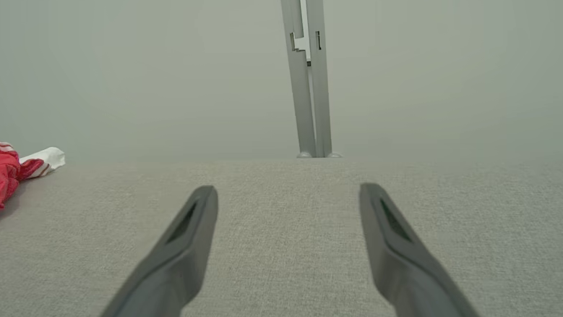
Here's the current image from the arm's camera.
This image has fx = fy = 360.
How much farther from the viewer is pixel <125, 30> than pixel <368, 43>?
1. 3.2 centimeters
2. 7.2 centimeters
3. 4.8 centimeters
4. 10.8 centimeters

4

Depth check: is pixel <44, 197> in front of pixel <407, 189> from the camera's point of view?
1. Yes
2. No

2

Measure how far pixel <501, 150> and pixel <348, 293> are from each other.
1. 110.2 centimeters
2. 19.3 centimeters
3. 34.5 centimeters
4. 61.6 centimeters

4

Is pixel <501, 150> located more distant from the camera compared to pixel <348, 293>?
1. Yes
2. No

1

